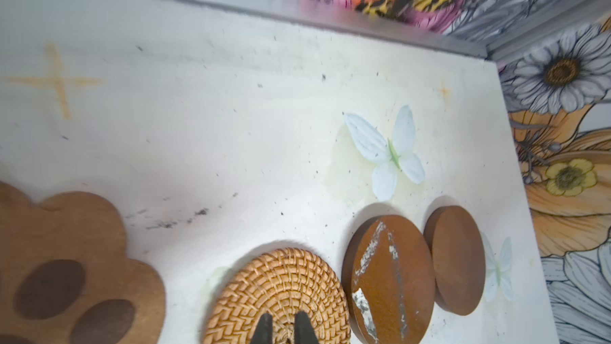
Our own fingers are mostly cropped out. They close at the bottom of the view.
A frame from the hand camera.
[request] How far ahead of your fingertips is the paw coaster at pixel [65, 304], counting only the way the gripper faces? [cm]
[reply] ~1.0 cm
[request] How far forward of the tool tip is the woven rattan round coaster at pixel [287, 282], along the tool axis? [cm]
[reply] ~5.2 cm
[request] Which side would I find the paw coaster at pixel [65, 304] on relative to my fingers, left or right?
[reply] Left
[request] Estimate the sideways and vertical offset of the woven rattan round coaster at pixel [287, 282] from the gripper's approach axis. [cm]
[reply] 0.3 cm right and 2.9 cm down
